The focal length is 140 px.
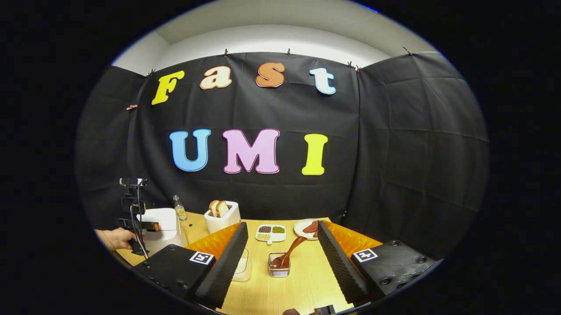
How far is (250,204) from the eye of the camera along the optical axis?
35.86 inches

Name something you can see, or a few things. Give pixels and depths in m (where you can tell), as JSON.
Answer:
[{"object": "small clear chopstick holder", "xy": [279, 265]}, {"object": "wooden spoon", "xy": [290, 251], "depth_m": 0.406}]

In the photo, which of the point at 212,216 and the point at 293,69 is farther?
the point at 293,69

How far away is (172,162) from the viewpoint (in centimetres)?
79.7

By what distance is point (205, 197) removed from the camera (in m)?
0.86

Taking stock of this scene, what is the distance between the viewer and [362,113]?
95.1cm

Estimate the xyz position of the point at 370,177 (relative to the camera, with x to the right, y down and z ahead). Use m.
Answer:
(0.647, 0.145, 0.872)

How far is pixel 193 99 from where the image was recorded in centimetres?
77.6

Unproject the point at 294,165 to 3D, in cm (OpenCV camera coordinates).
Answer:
(8.6, 4.0, 92.1)

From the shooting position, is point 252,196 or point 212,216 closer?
point 212,216

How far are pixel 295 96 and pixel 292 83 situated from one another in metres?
0.12

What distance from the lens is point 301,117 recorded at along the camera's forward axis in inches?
35.35

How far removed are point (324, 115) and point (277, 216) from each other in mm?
885

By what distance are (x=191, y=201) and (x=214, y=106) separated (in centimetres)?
78.5

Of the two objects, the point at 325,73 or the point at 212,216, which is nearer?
the point at 212,216

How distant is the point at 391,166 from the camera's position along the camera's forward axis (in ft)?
2.38

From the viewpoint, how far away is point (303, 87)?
0.88 meters

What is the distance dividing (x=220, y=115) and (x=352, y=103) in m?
0.99
